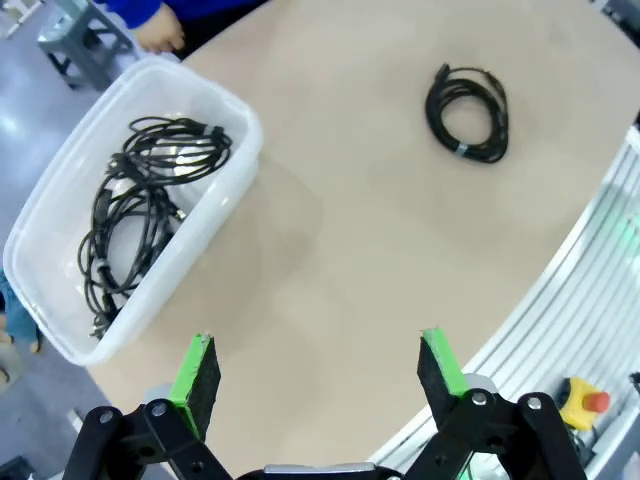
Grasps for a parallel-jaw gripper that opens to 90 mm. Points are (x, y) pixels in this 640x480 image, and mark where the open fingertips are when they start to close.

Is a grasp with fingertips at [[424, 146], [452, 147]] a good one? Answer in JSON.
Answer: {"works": false, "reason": "finger_hits_object"}

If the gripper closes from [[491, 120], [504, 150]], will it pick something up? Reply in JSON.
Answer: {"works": false, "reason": "too_narrow"}

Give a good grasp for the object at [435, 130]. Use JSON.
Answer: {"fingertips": [[420, 113], [447, 115]]}

